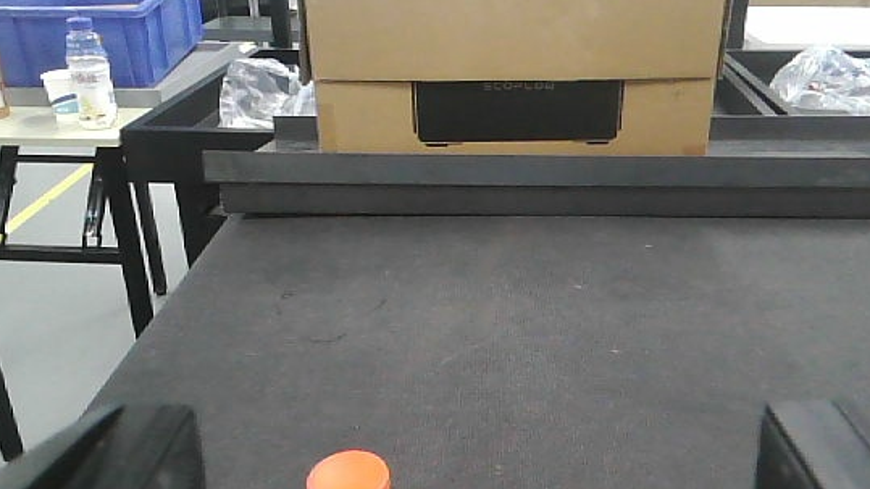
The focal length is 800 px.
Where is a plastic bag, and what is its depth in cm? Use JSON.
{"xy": [825, 79], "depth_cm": 160.0}
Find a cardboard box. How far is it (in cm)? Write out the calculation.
Location: (564, 47)
Edges: (307, 46), (720, 46)
Size in pixels = 720 − 307 = 413 px
Actual size ≈ 45.7 cm
Distance from the camera = focal length × actual size ÷ size in pixels = 800 × 45.7 ÷ 413 = 88.5 cm
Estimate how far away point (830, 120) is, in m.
1.157
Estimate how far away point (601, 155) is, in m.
0.915
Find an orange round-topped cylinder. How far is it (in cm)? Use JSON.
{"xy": [349, 483], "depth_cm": 44.1}
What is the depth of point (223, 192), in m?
0.929
